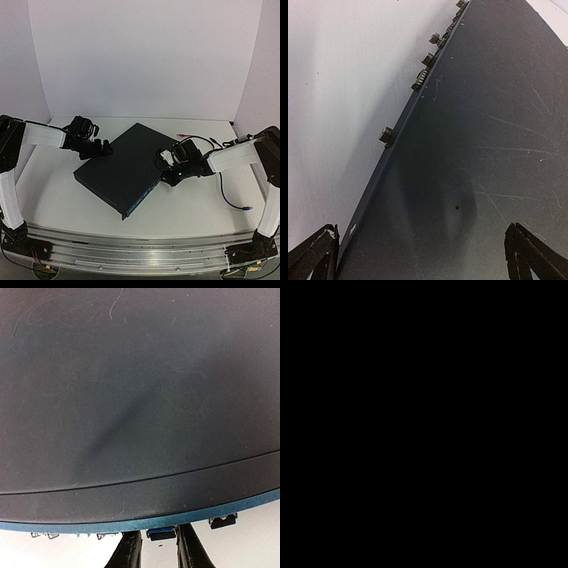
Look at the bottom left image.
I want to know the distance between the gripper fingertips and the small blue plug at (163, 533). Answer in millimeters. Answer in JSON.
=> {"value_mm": 15}
